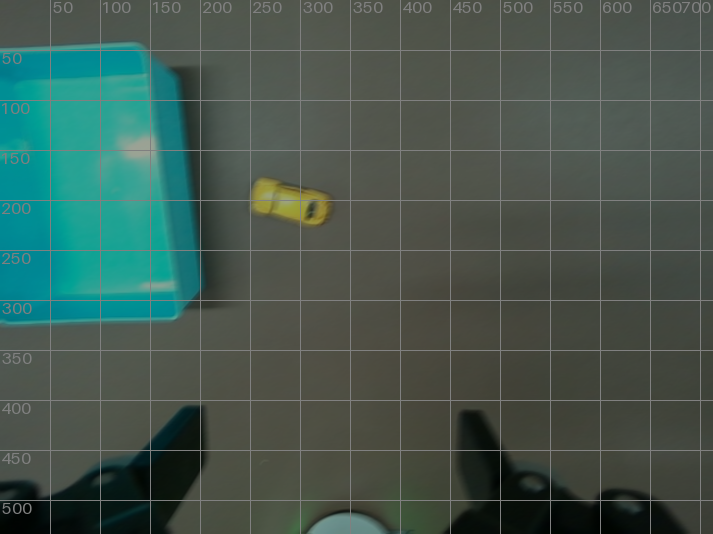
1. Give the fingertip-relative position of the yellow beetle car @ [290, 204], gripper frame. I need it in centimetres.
8.2cm left, then 11.5cm up, then 41.6cm forward.
